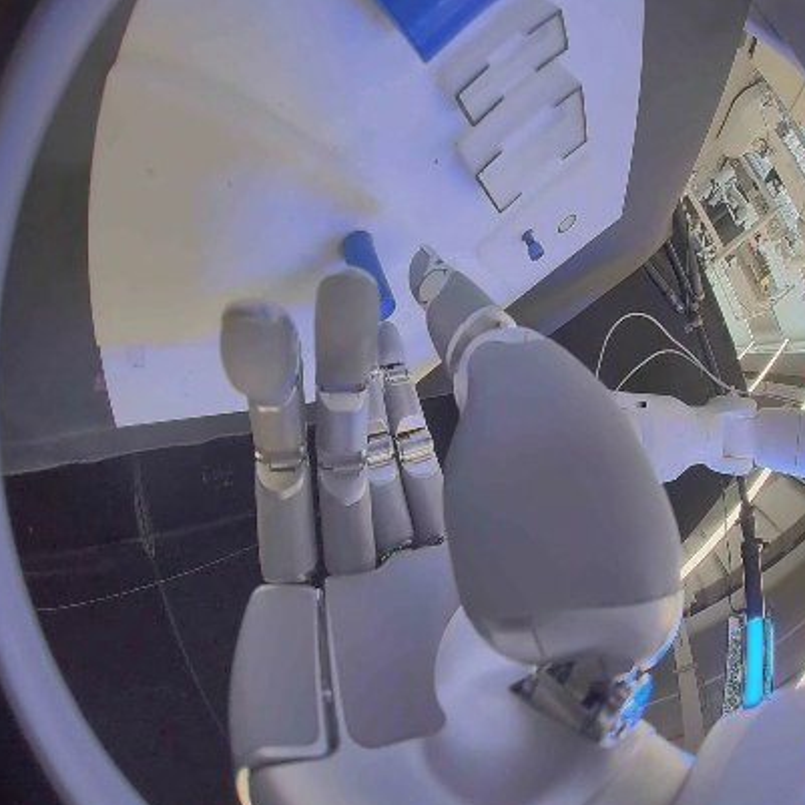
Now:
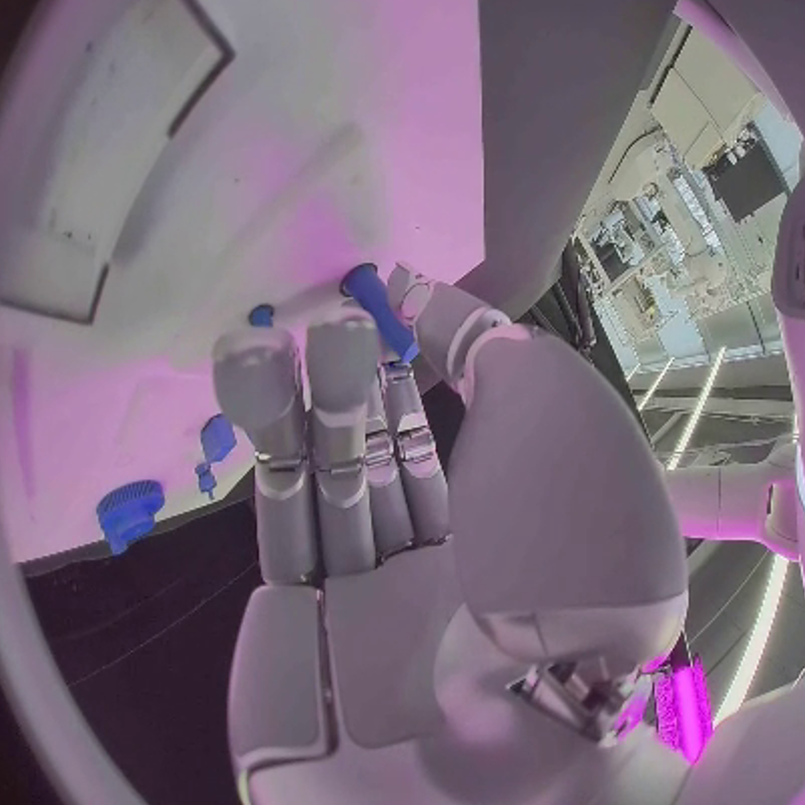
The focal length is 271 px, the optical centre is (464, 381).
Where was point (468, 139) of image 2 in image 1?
[625, 152]
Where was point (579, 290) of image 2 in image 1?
[688, 253]
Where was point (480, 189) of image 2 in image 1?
[626, 175]
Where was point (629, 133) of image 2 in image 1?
[733, 87]
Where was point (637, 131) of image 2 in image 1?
[741, 84]
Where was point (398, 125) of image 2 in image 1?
[600, 151]
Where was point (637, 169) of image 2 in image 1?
[745, 123]
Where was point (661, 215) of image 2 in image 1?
[774, 175]
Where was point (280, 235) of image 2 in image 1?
[550, 196]
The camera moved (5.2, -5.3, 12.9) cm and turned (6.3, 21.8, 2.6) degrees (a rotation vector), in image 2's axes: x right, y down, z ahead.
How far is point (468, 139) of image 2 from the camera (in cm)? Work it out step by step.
In image 1: (625, 152)
Lens distortion: too large to triangulate
Estimated depth: about 10.7 cm
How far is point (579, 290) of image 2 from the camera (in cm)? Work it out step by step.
In image 1: (688, 253)
Lens distortion: too large to triangulate
Estimated depth: about 60.0 cm
